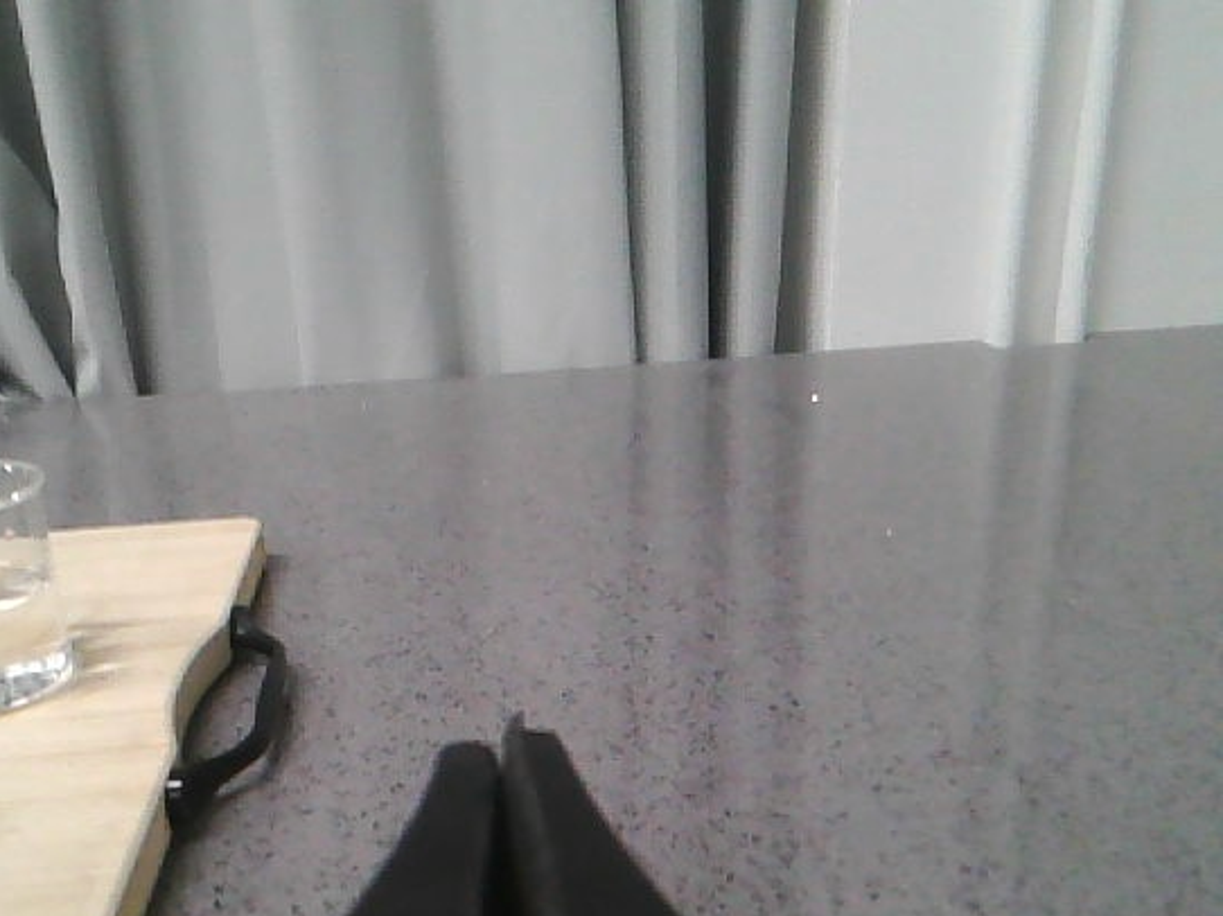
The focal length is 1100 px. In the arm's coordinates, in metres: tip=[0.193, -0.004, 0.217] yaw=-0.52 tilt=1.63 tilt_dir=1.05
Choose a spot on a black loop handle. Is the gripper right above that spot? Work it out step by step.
Black loop handle: at (233, 714)
Spot straight below the gripper: below the image
Offset right in the image ≈ -0.092 m
Offset up in the image ≈ 0.209 m
Image right, in the arm's axes = (cos(yaw), sin(yaw)) = (cos(-0.52), sin(-0.52)) = (0.868, -0.497)
Image up, in the arm's axes = (-sin(yaw), cos(yaw)) = (0.497, 0.868)
Move = offset right × image right + offset up × image up = -0.092 × (0.868, -0.497) + 0.209 × (0.497, 0.868) = (0.024, 0.227) m
New position = tip + move = (0.193, -0.004) + (0.024, 0.227) = (0.217, 0.223) m
Distance to move = √(0.024² + 0.227²) = 0.228 m
Lined up (within 0.02 m)? 0.228 ≥ 0.02, so no
